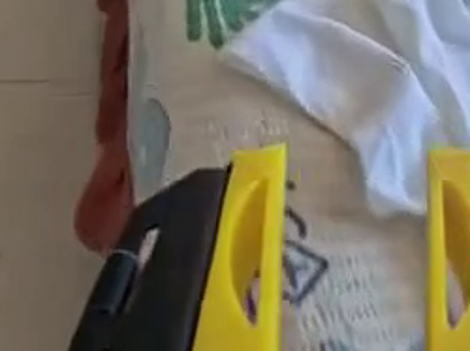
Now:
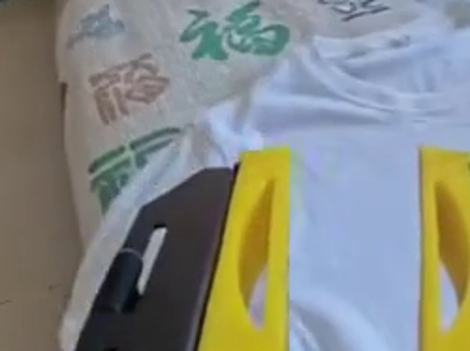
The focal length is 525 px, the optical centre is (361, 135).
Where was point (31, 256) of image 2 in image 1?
[11, 47]
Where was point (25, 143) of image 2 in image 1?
out of view
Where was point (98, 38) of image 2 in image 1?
out of view
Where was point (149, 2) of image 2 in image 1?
out of view
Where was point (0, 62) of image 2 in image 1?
out of view
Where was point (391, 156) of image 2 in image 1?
out of view
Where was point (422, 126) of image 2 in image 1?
out of view
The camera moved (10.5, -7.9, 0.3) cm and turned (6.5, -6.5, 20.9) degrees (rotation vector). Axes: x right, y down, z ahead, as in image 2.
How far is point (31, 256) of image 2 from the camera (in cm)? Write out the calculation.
In image 1: (11, 47)
Lens distortion: too large to triangulate
Depth by eye ≈ 89.1 cm
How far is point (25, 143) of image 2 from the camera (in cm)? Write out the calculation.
In image 1: out of view, so can't triangulate
Depth by eye ≈ 108.1 cm
